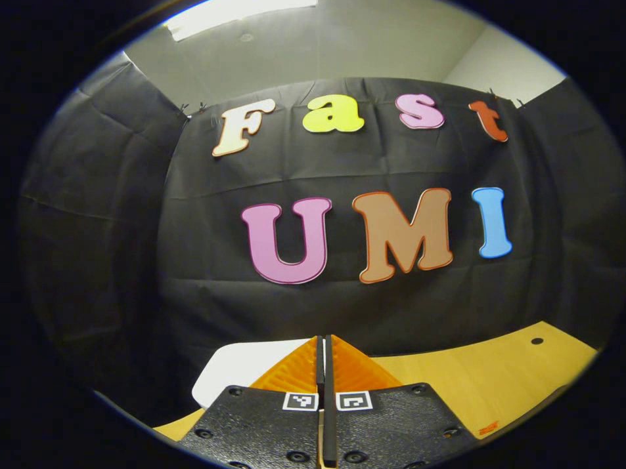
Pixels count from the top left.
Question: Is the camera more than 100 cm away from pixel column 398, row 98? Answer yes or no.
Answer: no

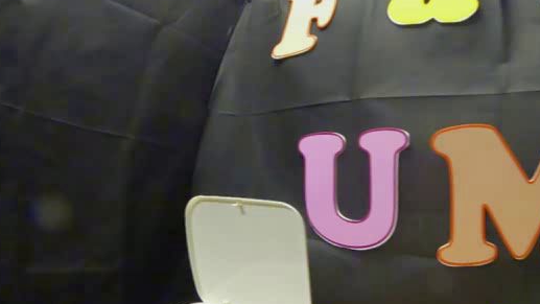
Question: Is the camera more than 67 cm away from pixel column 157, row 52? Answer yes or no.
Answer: yes

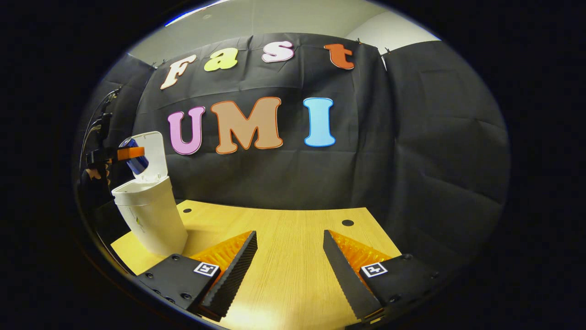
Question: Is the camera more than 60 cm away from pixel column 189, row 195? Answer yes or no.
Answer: yes

